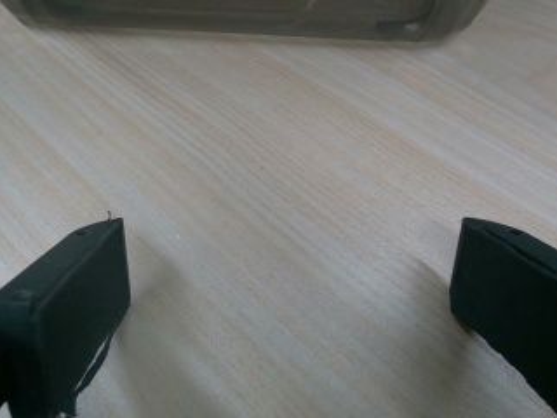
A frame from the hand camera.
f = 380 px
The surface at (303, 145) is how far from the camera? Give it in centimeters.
The depth is 12.6 cm.
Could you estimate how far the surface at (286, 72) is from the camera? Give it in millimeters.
It's 143 mm away.
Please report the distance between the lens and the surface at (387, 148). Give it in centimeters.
It's about 12.6 cm away.
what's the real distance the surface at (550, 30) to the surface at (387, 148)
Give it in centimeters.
Roughly 9.3 cm.
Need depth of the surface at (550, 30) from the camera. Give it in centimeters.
15.6 cm from the camera.
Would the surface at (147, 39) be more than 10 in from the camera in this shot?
no
